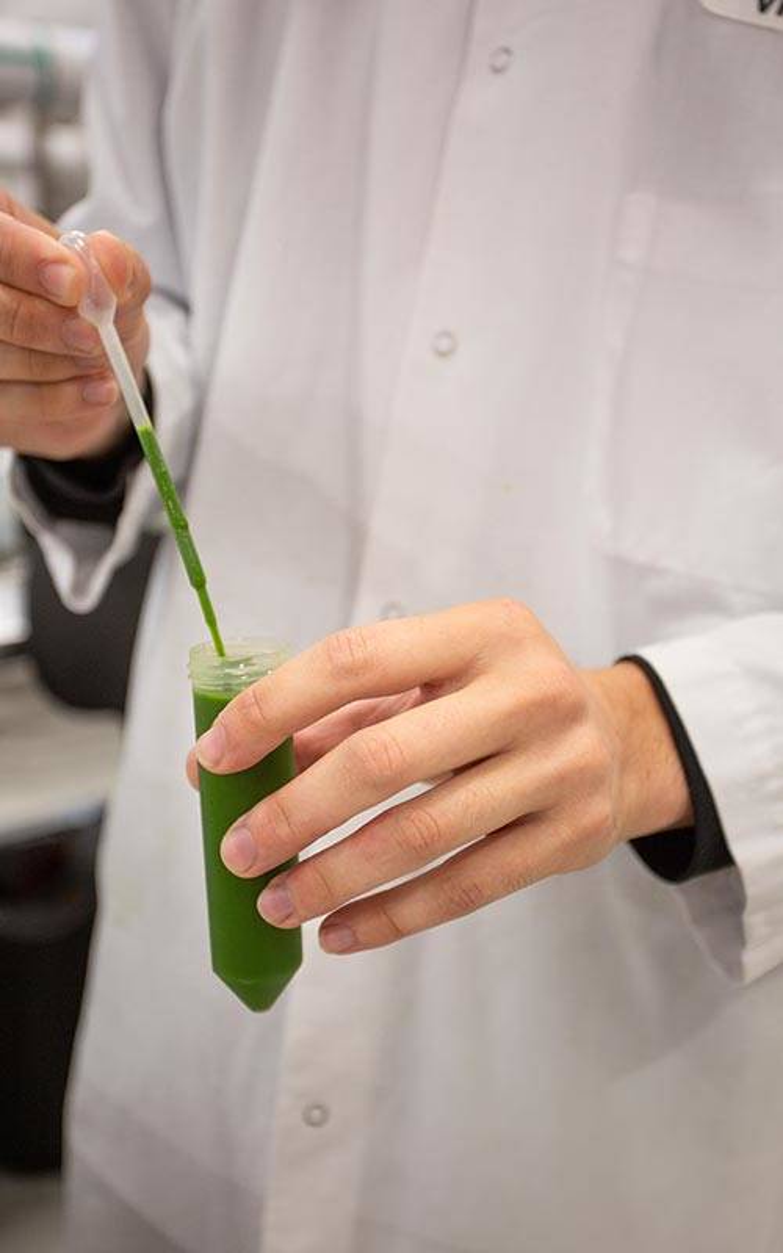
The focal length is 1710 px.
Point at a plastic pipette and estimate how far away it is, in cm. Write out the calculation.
Location: (138, 415)
Edge pixels: (72, 231), (223, 653)
Span in the image = sqrt((223 - 72)^2 + (653 - 231)^2) = 448 px
True span ≈ 13.5 cm
Depth = focal length * true span / span in the image = 1710 * 13.5 / 448 = 51.5 cm
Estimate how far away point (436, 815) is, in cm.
47.5
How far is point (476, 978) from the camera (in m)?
0.64
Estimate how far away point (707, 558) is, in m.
0.60
